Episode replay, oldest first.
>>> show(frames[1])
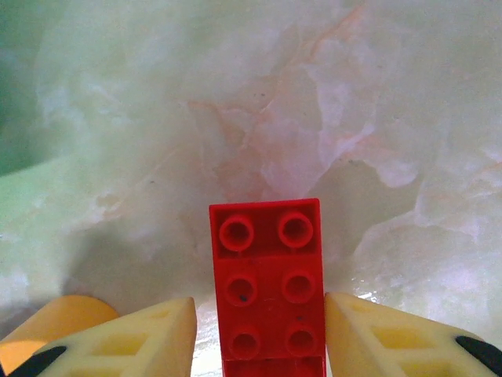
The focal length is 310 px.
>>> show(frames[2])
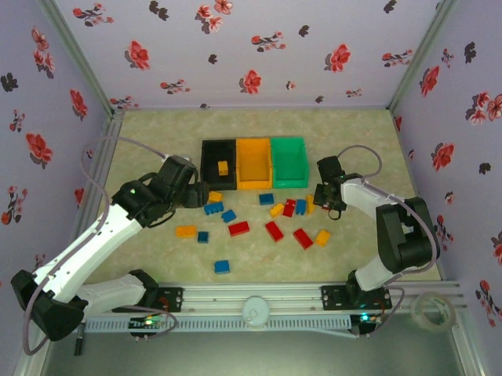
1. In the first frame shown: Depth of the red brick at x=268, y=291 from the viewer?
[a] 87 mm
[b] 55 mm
a
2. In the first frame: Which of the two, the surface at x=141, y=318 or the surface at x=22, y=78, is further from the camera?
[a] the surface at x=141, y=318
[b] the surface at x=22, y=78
b
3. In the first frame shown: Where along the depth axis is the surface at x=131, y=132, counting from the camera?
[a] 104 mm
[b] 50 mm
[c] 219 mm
a
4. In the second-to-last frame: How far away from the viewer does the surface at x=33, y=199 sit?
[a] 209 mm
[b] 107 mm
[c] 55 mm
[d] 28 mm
b
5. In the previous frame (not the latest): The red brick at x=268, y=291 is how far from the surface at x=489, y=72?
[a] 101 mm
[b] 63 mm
a
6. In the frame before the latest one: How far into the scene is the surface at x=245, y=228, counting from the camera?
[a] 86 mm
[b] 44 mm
a
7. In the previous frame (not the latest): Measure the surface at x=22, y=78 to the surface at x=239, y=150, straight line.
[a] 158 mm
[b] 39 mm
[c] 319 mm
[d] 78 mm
d
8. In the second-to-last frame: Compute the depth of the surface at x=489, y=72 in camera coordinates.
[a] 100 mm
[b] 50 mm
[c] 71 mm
a
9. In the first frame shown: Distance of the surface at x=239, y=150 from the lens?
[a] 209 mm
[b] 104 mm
b
